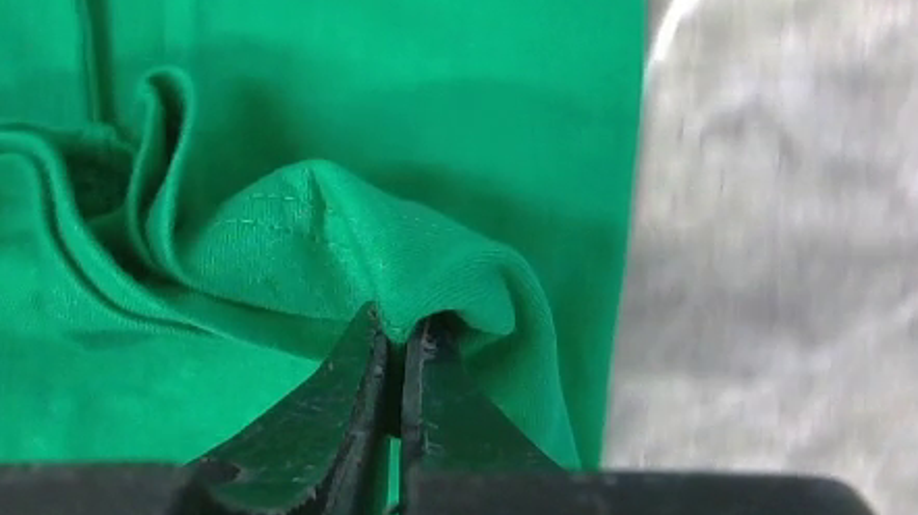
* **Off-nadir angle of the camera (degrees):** 14
